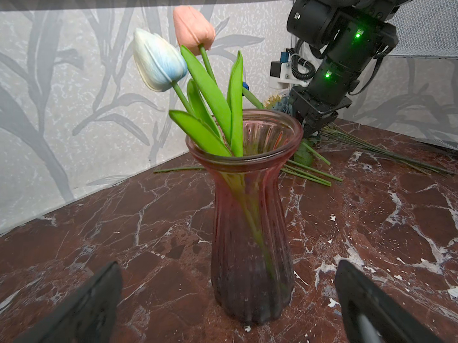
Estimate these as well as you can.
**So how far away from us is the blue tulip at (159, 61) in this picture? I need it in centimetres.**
15.7

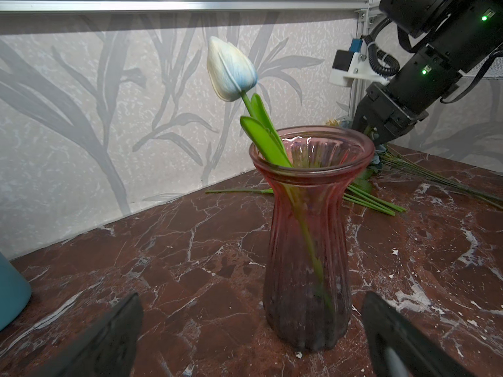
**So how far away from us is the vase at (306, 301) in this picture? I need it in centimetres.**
21.8

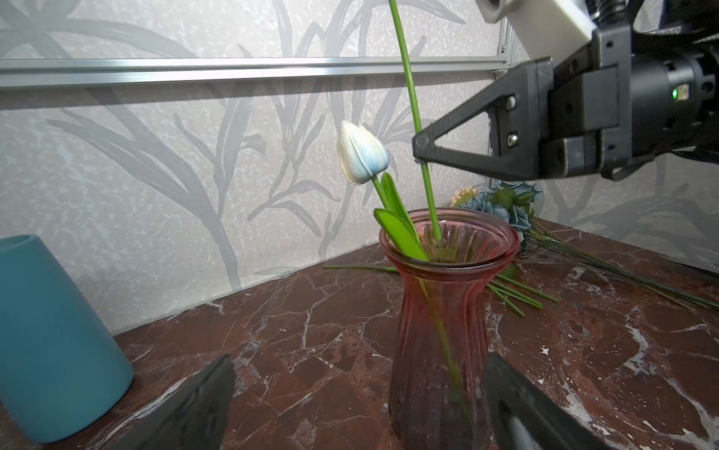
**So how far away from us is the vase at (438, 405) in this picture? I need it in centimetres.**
21.1

